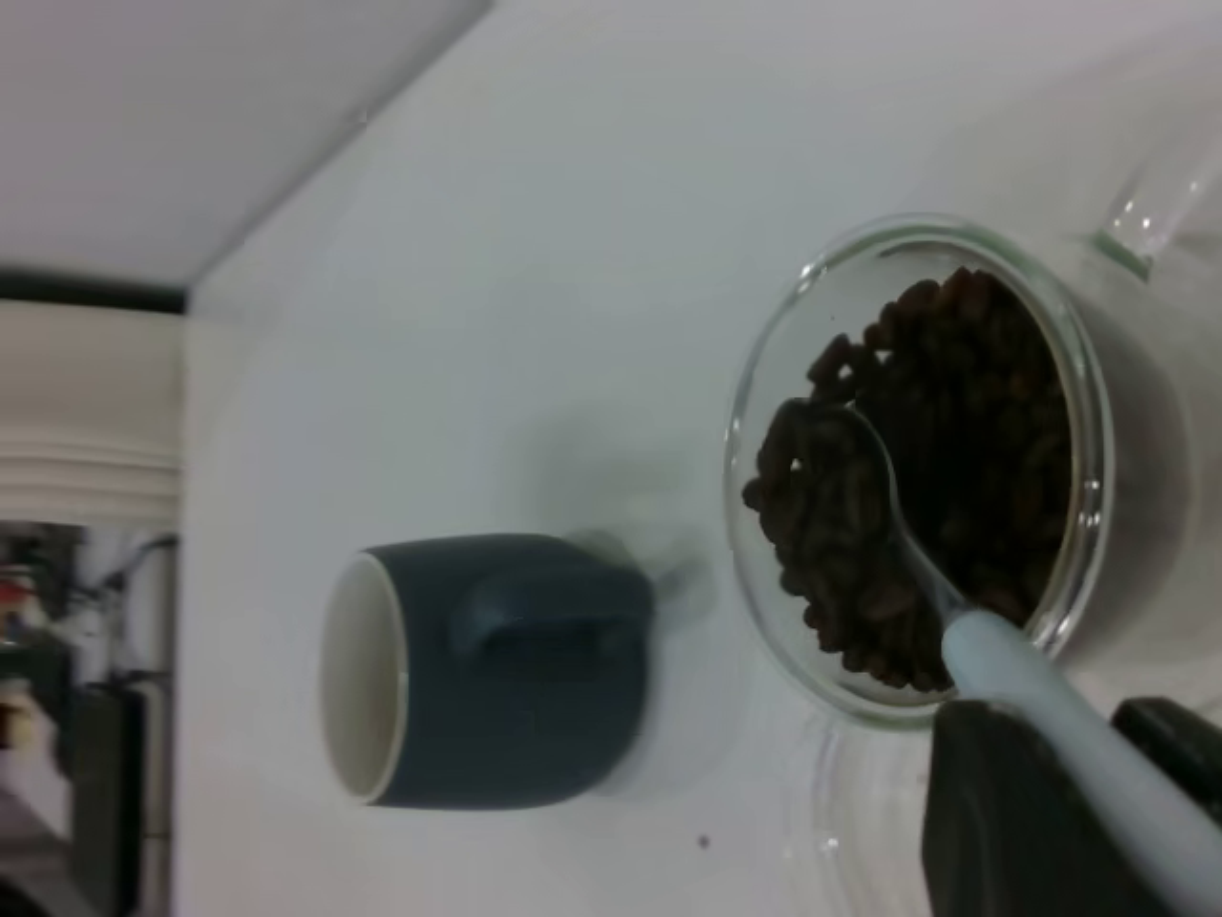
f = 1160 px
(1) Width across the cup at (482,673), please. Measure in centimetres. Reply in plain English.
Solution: The cup at (482,673) is approximately 11.0 centimetres in width.
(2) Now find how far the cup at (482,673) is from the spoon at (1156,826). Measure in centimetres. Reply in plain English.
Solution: From the spoon at (1156,826) to the cup at (482,673) it is 24.6 centimetres.
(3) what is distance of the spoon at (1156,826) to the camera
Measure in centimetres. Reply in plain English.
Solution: Along the camera's viewing axis, the spoon at (1156,826) is 11.5 centimetres out.
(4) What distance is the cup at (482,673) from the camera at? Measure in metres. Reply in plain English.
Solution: Relative to the camera, the cup at (482,673) sits at a depth of 0.342 metres.
